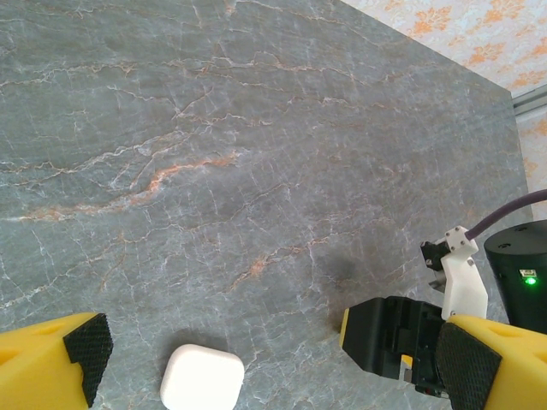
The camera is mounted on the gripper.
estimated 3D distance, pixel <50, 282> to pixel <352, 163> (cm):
30.8
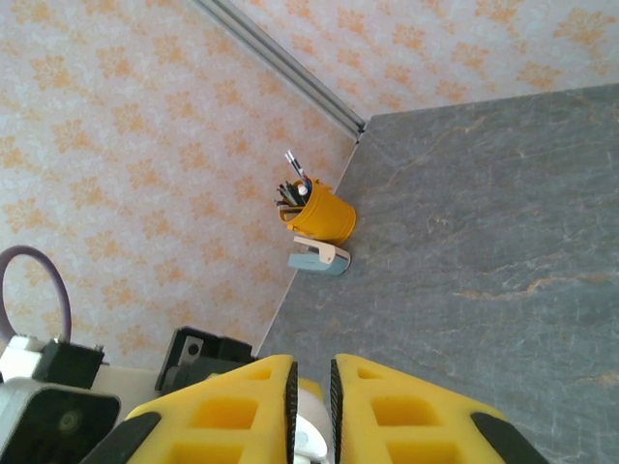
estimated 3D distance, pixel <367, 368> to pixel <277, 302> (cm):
79.5
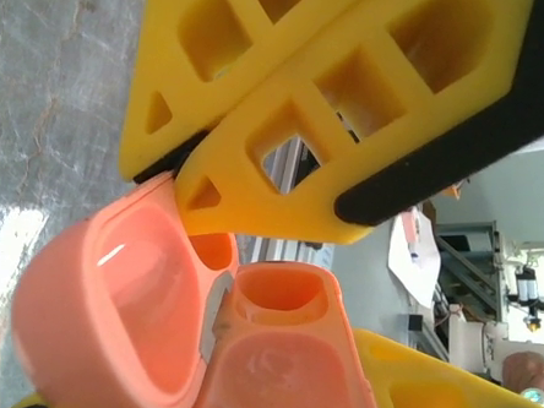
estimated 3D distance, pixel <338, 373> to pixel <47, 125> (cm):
22.9
